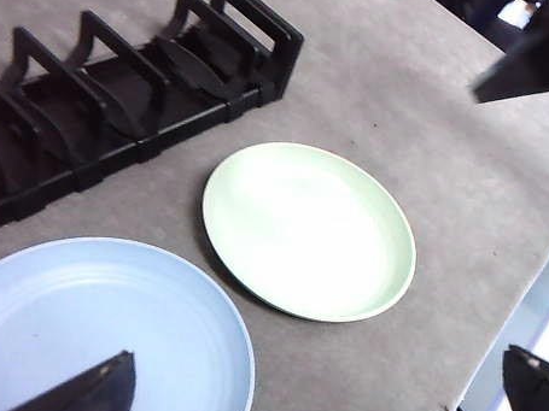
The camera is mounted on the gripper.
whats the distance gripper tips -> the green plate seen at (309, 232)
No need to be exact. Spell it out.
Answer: Thirty-eight centimetres.
